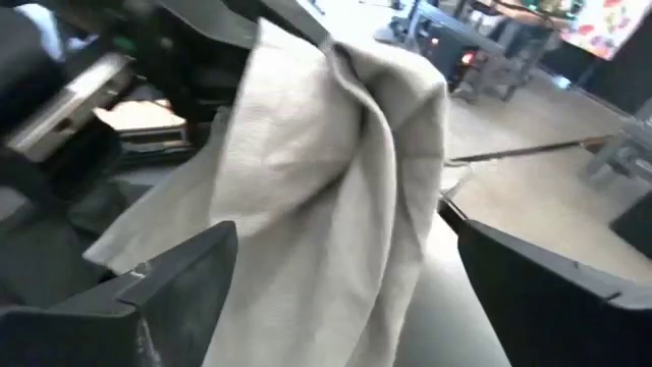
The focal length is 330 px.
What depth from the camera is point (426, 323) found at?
16.76 inches

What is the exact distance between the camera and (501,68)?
3419 mm

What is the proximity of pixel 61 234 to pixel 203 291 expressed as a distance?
390 mm

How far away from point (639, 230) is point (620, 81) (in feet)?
8.207

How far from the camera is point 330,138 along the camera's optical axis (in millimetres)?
135

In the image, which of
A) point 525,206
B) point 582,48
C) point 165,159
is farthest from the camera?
point 582,48

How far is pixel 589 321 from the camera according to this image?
0.201ft

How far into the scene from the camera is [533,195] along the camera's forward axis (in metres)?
2.280

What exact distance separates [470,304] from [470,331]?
1.66 inches

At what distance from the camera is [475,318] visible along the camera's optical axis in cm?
44.9

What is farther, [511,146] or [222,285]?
[511,146]

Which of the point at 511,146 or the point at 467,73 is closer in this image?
the point at 511,146

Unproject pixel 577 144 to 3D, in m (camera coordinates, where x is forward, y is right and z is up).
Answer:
(3.142, 2.430, 0.342)

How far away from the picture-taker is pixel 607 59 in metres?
3.721

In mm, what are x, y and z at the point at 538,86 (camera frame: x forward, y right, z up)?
(4170, 2729, 1192)

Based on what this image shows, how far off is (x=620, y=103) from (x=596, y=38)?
797mm

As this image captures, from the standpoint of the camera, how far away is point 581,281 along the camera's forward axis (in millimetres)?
66
